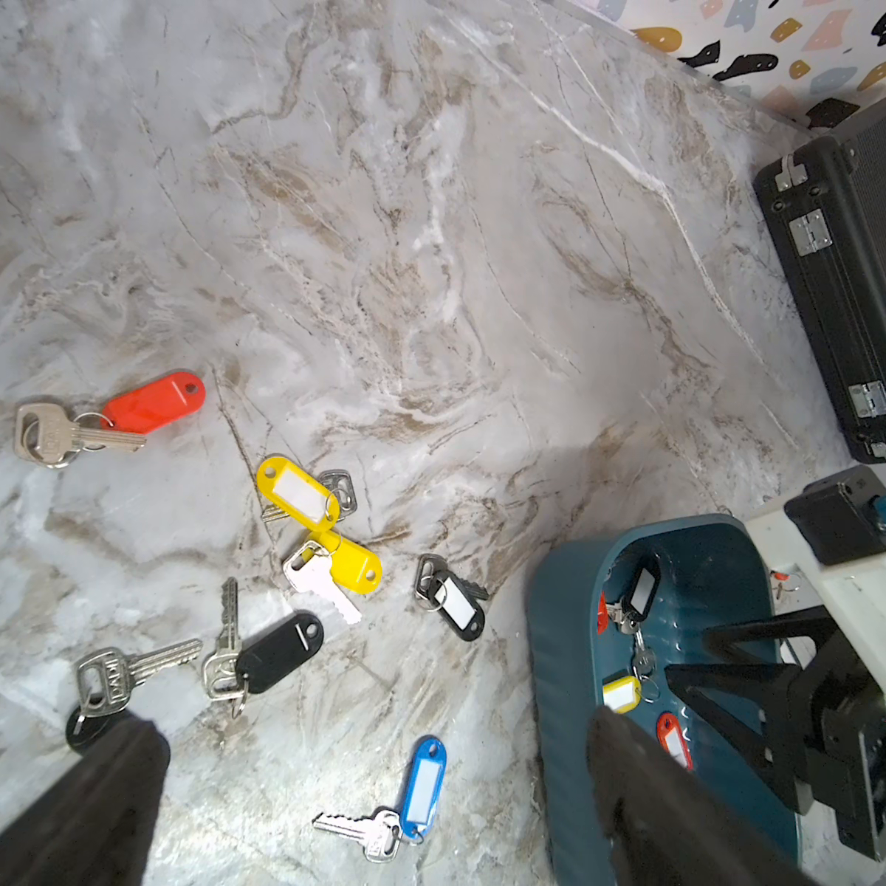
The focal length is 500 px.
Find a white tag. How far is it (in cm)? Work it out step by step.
Location: (292, 490)
Opposite edges: (279, 478), (326, 515)
Apparent size = √((326 - 279)² + (515 - 478)²) = 60 px
Actual size ≈ 3.0 cm
Depth = focal length · actual size / apparent size = 500 · 3.0 / 60 = 25.0 cm
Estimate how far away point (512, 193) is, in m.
0.348
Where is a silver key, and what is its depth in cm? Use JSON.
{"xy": [111, 672], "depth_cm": 22.3}
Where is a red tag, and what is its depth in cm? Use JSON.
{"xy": [150, 407], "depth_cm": 23.7}
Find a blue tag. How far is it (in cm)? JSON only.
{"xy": [430, 758], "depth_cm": 28.2}
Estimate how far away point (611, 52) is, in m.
0.405
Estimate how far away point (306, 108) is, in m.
0.289
